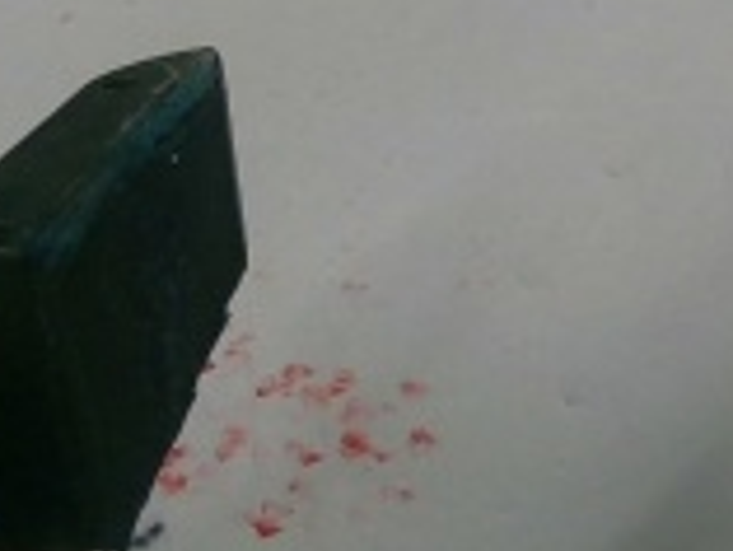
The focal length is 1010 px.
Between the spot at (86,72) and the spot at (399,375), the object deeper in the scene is the spot at (86,72).
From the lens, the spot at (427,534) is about 14.7 cm away.
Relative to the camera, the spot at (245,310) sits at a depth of 17.5 cm.
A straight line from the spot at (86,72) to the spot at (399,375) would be 10.3 cm long.
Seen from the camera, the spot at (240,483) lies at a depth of 16.1 cm.
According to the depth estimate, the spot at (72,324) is 7.9 cm from the camera.
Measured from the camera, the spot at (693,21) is 17.2 cm away.
